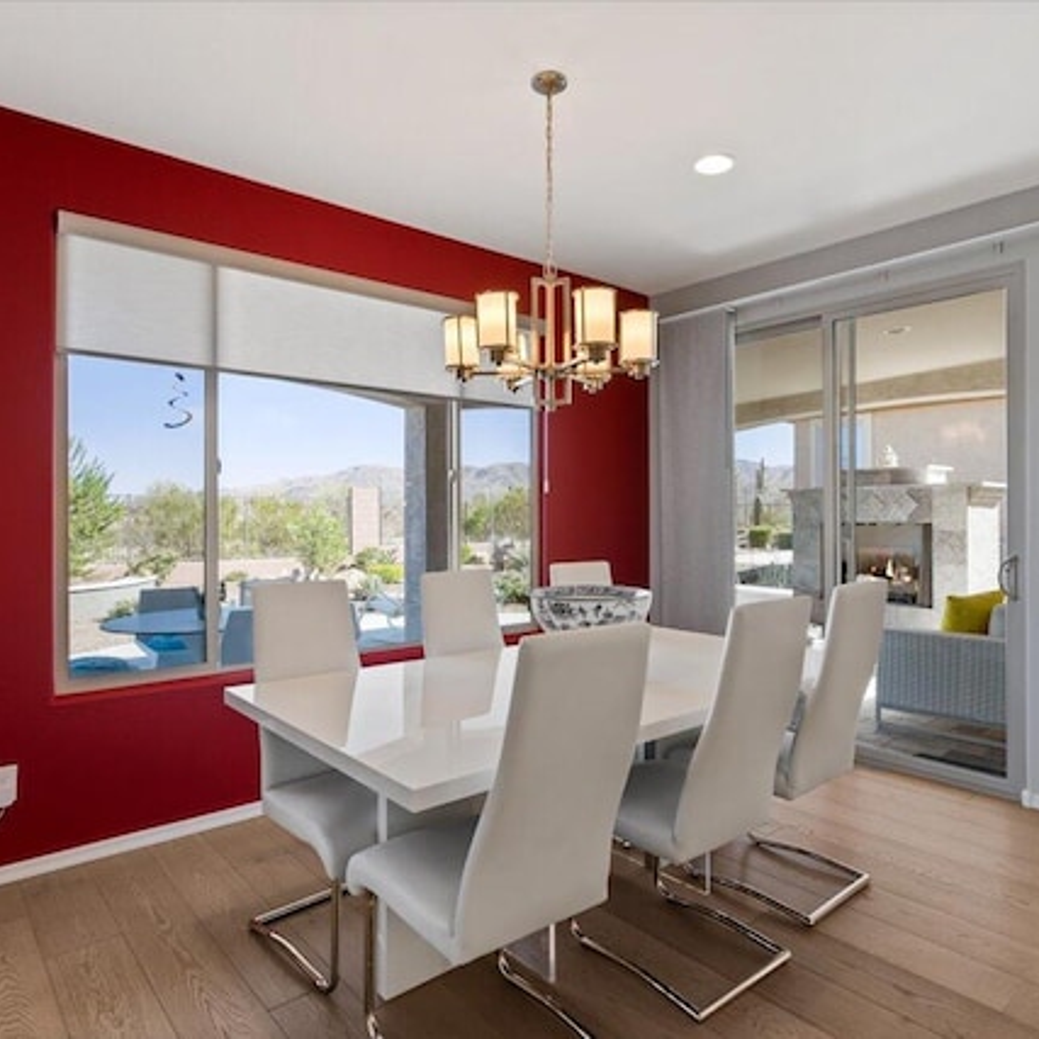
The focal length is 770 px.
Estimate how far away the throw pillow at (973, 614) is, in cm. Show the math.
Endpoints: (944, 602), (1004, 602)
Real size ≈ 28.3 cm
Size in the image = 1004 - 944 = 60 px
Depth = focal length × real size / size in the image = 770 × 28.3 / 60 = 363.2 cm
